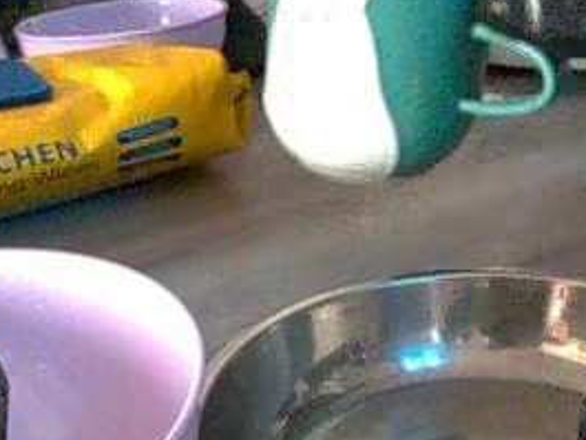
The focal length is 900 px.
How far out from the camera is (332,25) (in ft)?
0.918

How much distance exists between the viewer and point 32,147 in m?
0.394

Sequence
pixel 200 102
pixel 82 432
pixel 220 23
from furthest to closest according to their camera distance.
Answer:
pixel 220 23, pixel 200 102, pixel 82 432

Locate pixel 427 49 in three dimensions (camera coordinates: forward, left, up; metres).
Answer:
(0.278, -0.039, 0.050)

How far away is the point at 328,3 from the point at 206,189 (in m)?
0.153

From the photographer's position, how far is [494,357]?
265 millimetres

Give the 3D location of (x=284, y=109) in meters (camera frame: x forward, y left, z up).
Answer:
(0.305, 0.004, 0.036)

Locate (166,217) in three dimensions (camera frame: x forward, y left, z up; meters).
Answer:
(0.389, 0.055, 0.001)

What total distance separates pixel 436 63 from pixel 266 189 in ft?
0.460

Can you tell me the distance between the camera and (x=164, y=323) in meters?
0.212

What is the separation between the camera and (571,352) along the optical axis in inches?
10.29

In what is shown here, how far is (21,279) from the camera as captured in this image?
23.5 cm

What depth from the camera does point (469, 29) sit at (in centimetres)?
28.1

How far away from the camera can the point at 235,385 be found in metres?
0.233

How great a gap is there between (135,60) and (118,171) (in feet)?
0.220

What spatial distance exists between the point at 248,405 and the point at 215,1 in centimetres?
42.3

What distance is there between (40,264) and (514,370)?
0.138m

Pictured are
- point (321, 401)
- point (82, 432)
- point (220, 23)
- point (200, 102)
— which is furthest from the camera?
point (220, 23)

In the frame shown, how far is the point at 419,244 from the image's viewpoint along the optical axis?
13.17 inches

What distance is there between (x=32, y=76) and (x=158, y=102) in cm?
6.7

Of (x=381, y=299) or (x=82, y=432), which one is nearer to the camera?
(x=82, y=432)

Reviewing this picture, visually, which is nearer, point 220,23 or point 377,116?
point 377,116
